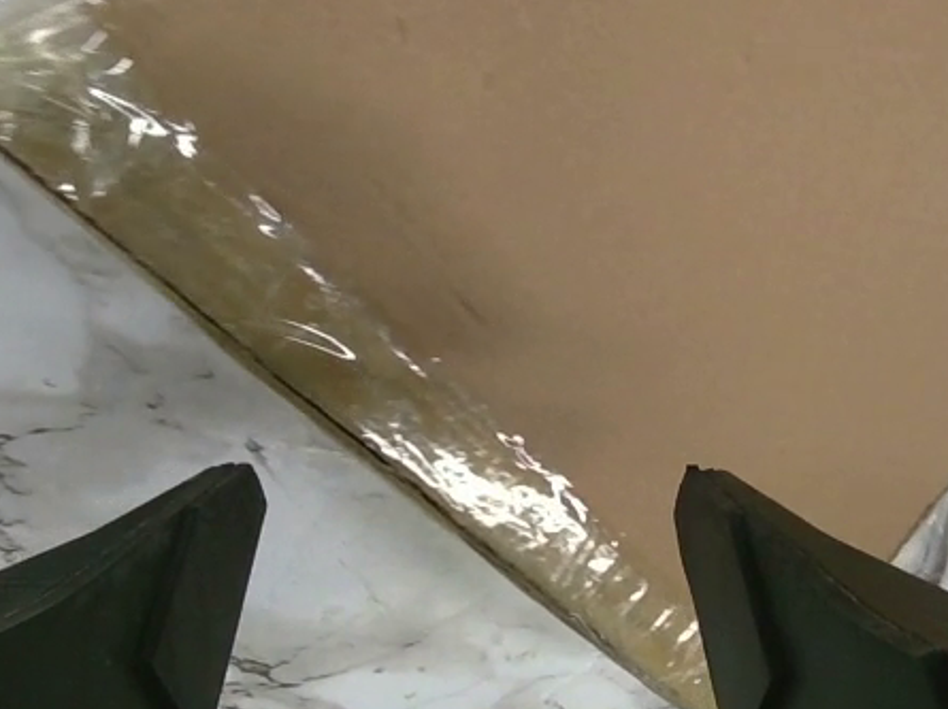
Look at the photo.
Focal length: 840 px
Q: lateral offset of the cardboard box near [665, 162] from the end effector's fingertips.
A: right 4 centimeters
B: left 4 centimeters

A

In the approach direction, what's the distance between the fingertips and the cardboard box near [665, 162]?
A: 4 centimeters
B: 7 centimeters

B

